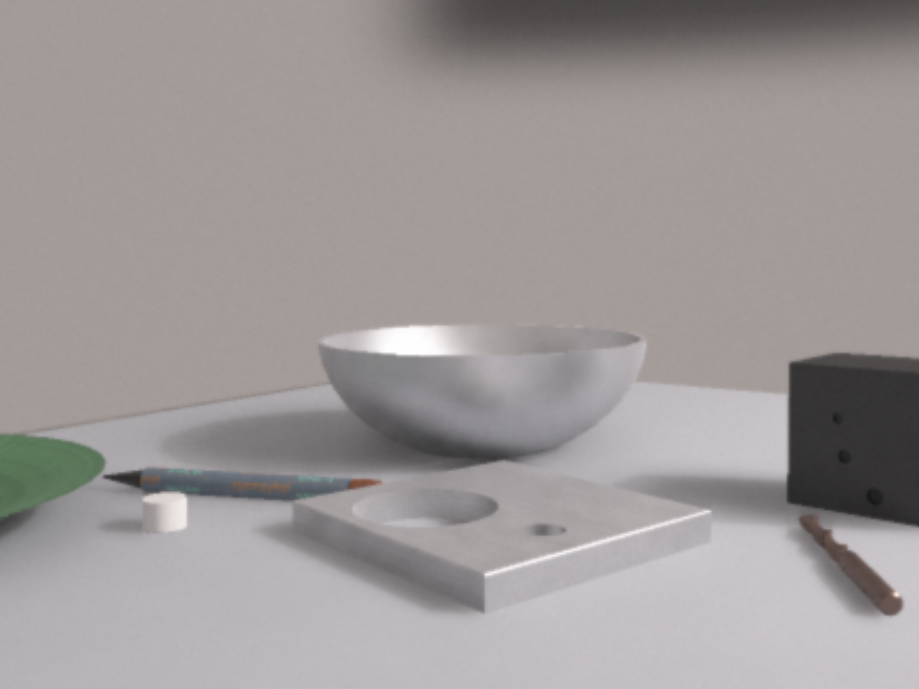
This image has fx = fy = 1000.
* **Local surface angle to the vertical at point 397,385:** 21°
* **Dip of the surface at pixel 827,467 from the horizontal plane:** 89°
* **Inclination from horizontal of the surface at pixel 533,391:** 67°
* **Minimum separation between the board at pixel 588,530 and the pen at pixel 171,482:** 0.5 cm
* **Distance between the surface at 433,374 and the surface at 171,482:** 11.7 cm
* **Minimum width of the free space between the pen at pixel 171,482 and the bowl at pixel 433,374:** 5.4 cm
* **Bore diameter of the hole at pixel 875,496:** 0.6 cm
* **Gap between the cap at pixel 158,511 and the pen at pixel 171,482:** 3.3 cm
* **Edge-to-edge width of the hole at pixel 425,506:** 5.1 cm
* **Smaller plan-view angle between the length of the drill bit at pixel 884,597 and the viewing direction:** 4°
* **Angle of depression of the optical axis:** 6°
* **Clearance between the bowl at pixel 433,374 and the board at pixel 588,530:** 2.4 cm
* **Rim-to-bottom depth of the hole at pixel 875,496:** 0.4 cm
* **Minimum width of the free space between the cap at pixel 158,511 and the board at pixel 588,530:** 4.0 cm
